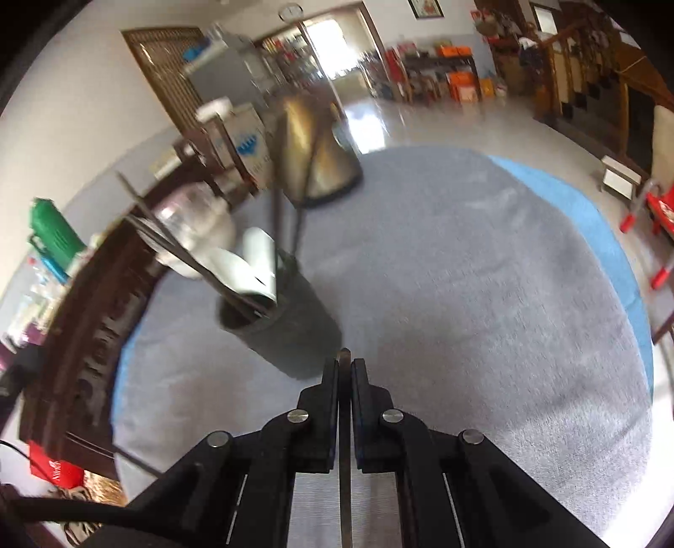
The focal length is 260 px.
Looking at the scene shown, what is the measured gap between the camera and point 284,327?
18.2 cm

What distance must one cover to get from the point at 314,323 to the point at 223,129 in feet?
5.015

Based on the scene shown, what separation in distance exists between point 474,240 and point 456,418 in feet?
0.660

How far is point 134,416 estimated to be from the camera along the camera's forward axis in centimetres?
29.2

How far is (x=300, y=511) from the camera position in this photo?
15.9 cm

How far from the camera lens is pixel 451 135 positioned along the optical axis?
6.038 feet

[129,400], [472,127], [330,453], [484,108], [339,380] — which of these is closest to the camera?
[330,453]

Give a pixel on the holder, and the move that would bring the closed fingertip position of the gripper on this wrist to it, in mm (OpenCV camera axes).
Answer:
(291, 333), offset (-38, -9, 59)

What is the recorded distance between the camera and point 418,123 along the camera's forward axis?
7.454ft

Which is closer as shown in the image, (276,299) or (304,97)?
(276,299)

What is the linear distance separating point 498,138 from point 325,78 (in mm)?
2958

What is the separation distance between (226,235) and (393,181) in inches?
12.53

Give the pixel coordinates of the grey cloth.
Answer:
[485,295]

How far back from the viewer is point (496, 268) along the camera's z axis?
237 millimetres

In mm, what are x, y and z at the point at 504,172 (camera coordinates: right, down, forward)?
(269, -203, 327)

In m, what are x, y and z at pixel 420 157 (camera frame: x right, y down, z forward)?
(0.160, -0.281, 0.452)

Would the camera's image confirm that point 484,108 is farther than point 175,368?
Yes

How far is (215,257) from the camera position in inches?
7.73

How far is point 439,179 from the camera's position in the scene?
0.377 metres
